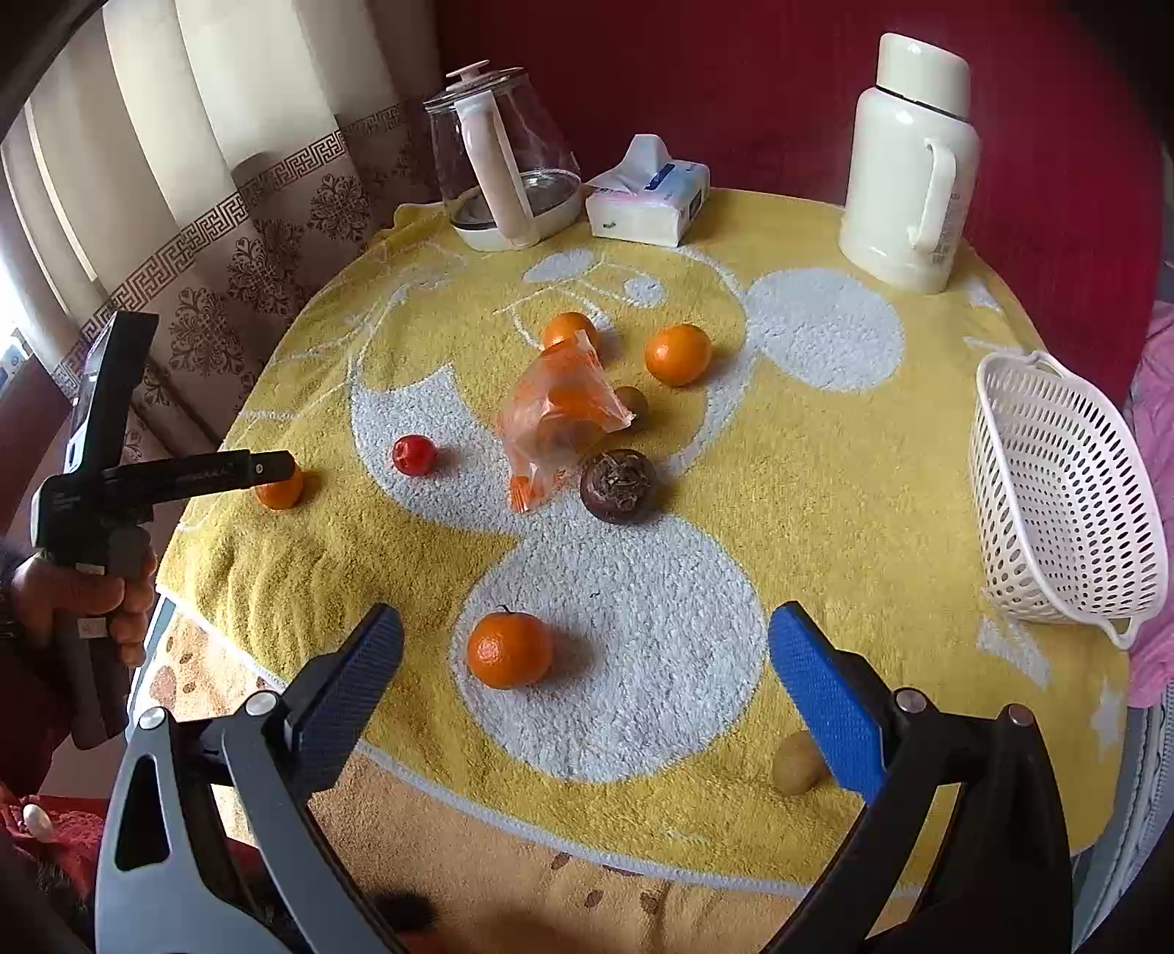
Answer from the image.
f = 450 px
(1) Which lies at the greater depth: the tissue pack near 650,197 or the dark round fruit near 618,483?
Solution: It would be the tissue pack.
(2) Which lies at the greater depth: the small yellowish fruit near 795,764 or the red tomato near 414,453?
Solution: It would be the red tomato.
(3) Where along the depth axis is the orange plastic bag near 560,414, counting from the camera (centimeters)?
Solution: The camera is 22.4 cm from the orange plastic bag near 560,414.
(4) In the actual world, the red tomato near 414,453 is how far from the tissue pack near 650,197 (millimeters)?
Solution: Around 305 mm, point to point.
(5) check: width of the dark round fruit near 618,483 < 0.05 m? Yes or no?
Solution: yes
